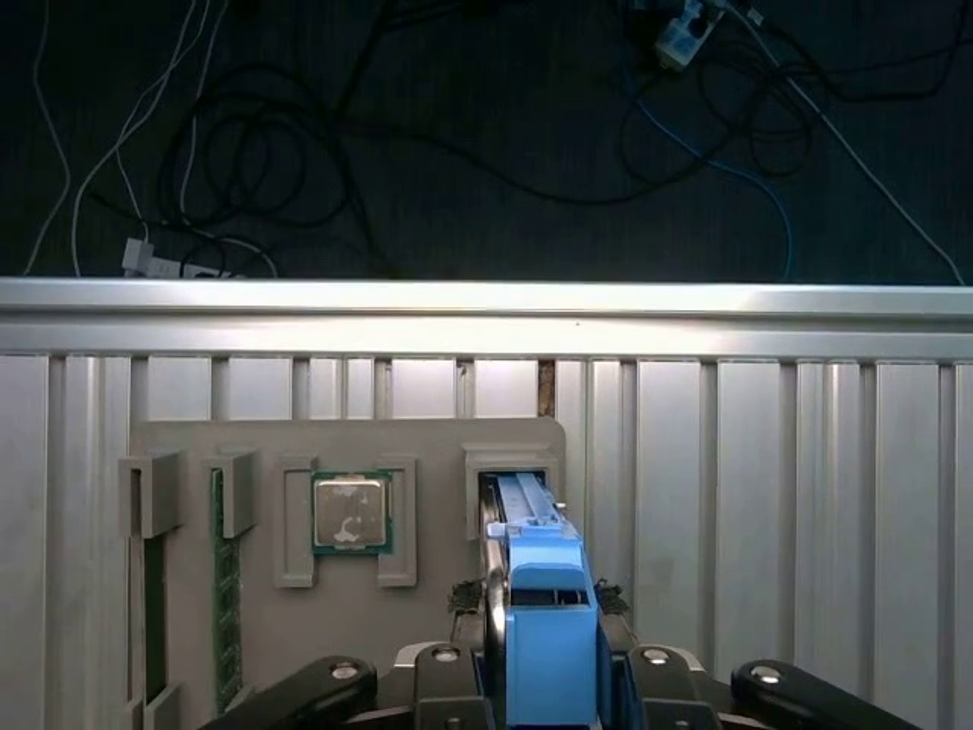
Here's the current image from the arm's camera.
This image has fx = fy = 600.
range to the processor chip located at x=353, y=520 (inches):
11
